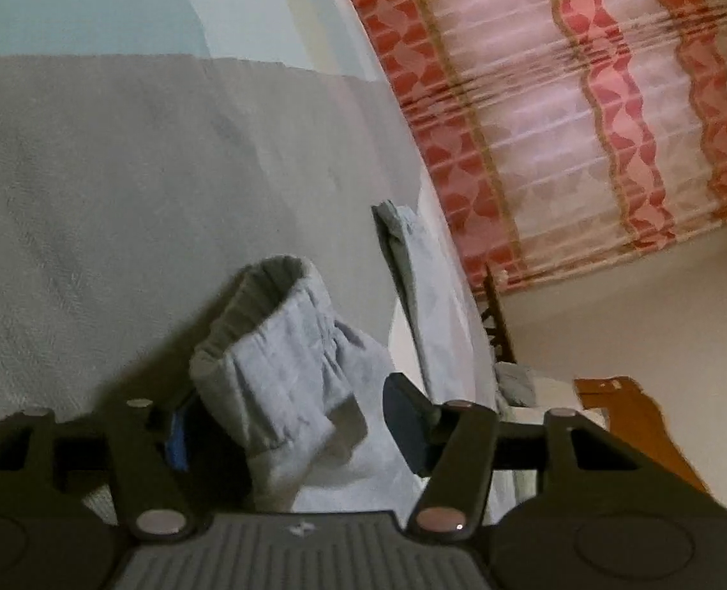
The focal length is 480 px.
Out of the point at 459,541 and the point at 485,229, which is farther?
the point at 485,229

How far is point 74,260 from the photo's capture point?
0.343ft

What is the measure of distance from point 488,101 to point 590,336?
1.361 meters

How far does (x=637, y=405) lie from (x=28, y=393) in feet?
6.716

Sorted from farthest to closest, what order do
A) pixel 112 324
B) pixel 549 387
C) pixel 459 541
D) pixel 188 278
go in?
pixel 549 387 → pixel 188 278 → pixel 112 324 → pixel 459 541

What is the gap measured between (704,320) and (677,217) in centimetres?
64.1

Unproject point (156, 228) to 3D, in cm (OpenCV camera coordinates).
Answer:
(-6.6, -2.1, 14.1)

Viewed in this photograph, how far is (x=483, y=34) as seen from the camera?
205.9 cm

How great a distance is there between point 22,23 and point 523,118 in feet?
8.068

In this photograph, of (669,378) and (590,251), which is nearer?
(669,378)

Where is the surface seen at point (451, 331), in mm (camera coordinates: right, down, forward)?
(128, 53, 683)

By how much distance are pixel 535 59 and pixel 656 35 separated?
2.528 feet

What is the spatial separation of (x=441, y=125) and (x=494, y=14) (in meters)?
0.654

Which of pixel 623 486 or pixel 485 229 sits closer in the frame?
pixel 623 486

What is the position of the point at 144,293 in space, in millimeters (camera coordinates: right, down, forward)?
(-63, 0, 128)

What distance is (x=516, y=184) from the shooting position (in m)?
2.372

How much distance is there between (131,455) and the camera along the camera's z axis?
0.254 feet

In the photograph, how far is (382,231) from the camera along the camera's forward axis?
1.485 feet

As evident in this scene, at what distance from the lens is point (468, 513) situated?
0.221ft

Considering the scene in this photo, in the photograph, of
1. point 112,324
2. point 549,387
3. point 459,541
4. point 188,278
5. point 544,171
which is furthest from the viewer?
point 544,171

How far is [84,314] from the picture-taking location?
104mm

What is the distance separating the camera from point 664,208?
2.296 meters

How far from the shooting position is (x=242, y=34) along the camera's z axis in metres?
0.262
